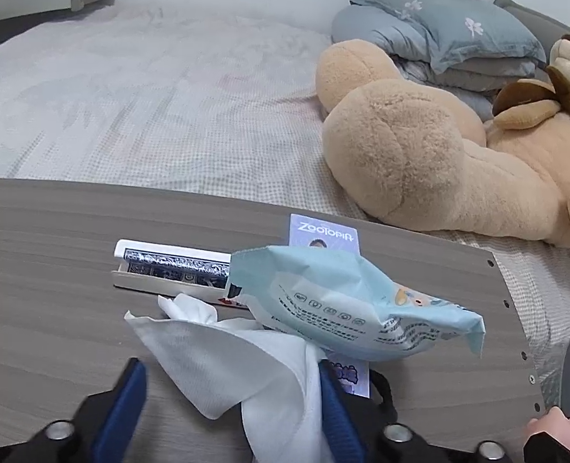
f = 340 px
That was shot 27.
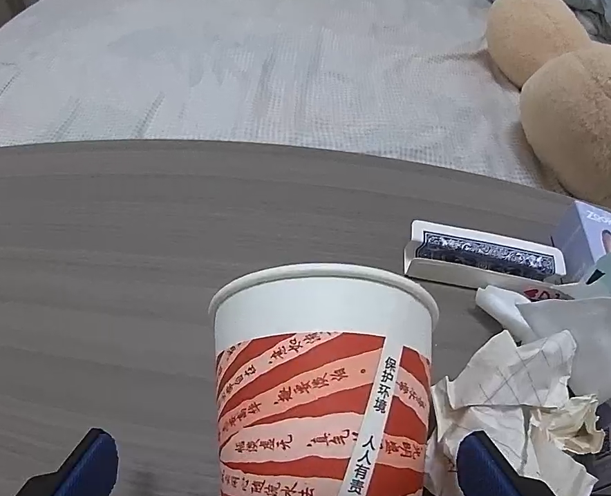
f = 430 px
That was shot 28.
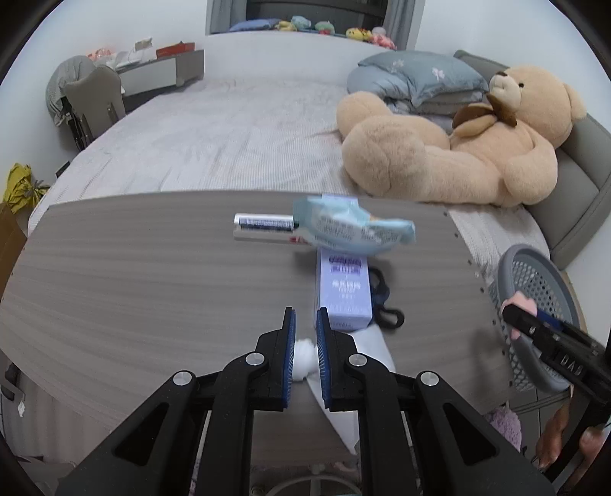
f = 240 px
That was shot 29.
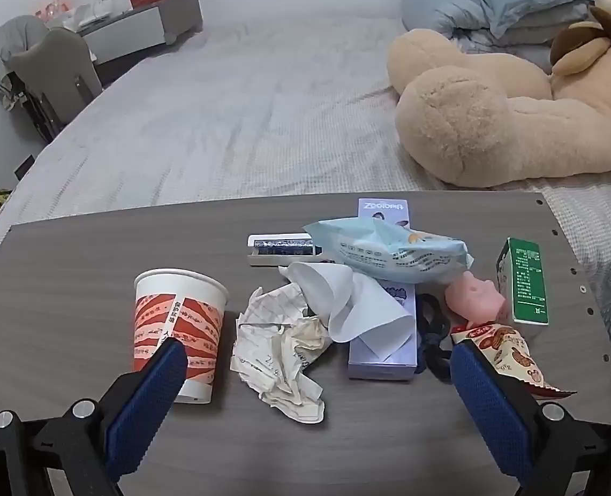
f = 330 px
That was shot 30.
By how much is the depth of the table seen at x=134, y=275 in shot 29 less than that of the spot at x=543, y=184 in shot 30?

26.2 cm

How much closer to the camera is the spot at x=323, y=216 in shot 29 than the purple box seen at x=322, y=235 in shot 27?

3.0 cm

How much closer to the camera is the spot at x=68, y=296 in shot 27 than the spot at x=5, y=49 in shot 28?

45.1 cm

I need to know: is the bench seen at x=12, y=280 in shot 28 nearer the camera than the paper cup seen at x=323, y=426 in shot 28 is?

no

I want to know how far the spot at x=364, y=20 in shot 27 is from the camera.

approx. 98.6 cm

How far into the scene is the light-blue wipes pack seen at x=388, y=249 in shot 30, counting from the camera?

approx. 18.3 cm

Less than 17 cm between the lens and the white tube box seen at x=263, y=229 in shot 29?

no

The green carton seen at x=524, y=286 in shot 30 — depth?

approx. 20.1 cm

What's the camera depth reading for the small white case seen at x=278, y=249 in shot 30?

approx. 28.1 cm

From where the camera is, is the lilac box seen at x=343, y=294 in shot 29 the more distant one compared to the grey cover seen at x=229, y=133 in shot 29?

no

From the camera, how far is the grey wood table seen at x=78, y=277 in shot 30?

approx. 30.4 cm

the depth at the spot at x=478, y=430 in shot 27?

approx. 16.7 cm

